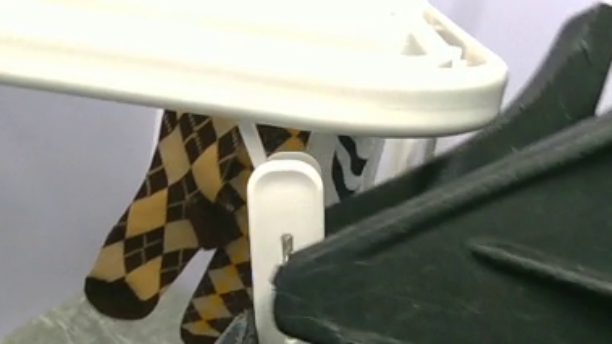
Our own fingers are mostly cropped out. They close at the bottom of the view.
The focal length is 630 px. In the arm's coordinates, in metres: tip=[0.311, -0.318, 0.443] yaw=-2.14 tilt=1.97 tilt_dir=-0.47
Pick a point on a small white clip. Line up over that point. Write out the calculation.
Small white clip: at (286, 199)
Spot straight below the gripper: (295, 334)
Gap right in the image ≈ -0.009 m
Gap up in the image ≈ -0.013 m, ignoring height (the point only appears above the landing spot because of the viewpoint)
Image right, in the arm's axes = (cos(yaw), sin(yaw)) = (cos(-2.14), sin(-2.14)) = (-0.539, -0.842)
Image up, in the arm's axes = (-sin(yaw), cos(yaw)) = (0.842, -0.539)
Move = gap right * image right + gap up * image up = -0.009 * (-0.539, -0.842) + (-0.013) * (0.842, -0.539) = (-0.006, 0.015) m
Target = tip + move = (0.311, -0.318) + (-0.006, 0.015) = (0.305, -0.303) m
Length of the move = sqrt((-0.006)^2 + 0.015^2) = 0.016 m
Lined up before the move (within 0.02 m)? 0.016 < 0.02, so yes
